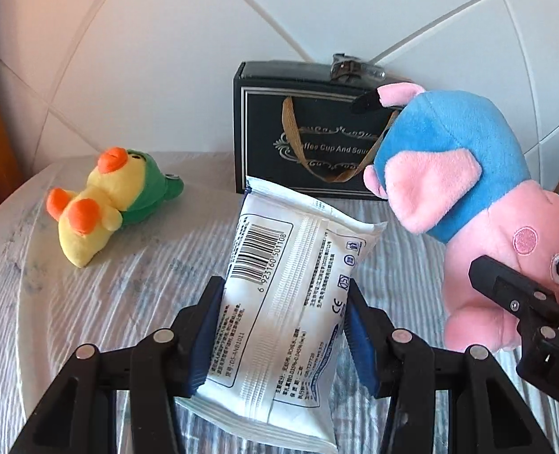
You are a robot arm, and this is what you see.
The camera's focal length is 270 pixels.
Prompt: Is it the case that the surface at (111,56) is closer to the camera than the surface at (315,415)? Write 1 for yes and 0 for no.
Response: 0

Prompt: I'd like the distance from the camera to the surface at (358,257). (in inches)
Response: 4.5

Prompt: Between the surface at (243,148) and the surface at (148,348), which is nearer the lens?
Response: surface at (148,348)

